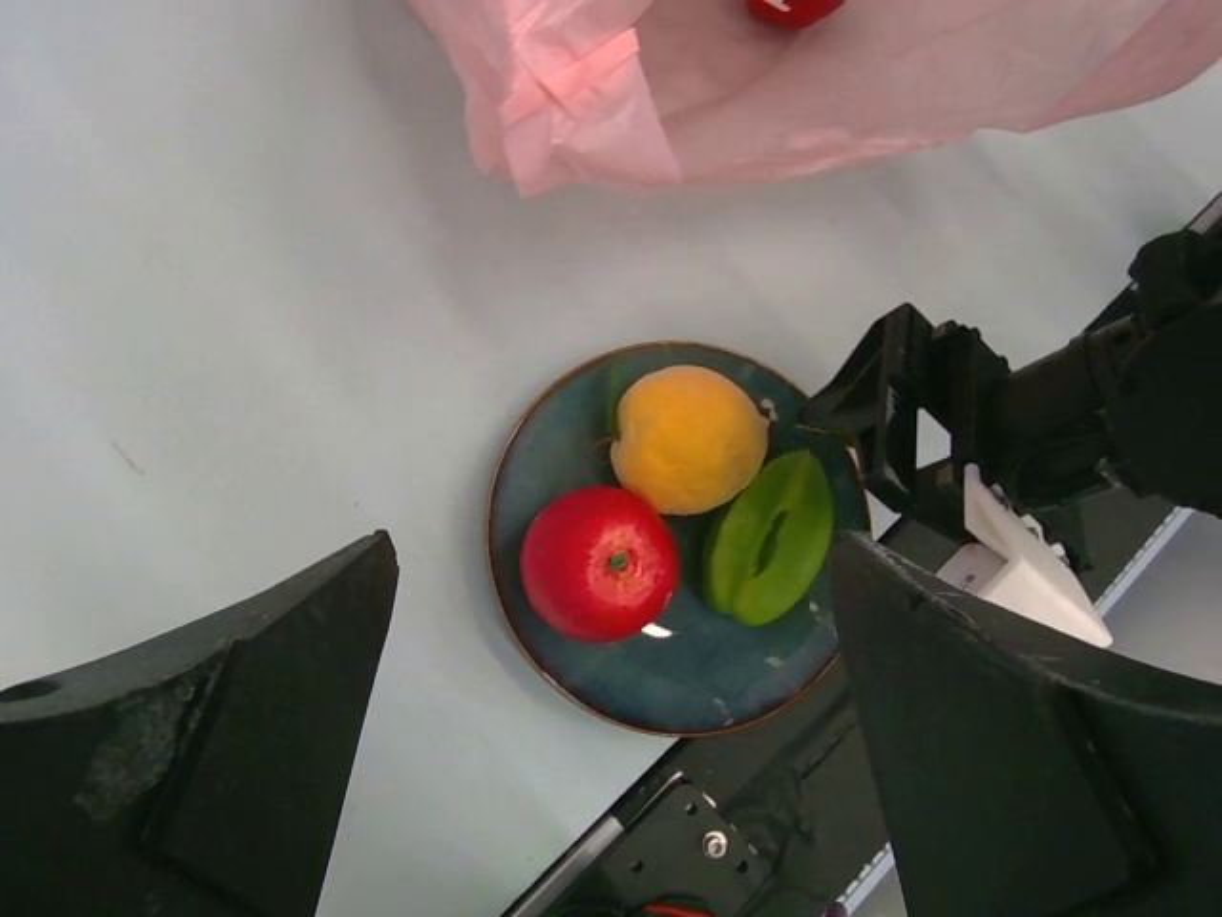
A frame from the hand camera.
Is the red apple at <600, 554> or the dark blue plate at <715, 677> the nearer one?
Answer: The red apple
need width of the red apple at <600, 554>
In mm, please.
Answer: ~75 millimeters
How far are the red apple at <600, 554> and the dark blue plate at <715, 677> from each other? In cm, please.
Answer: ~11.1 centimeters
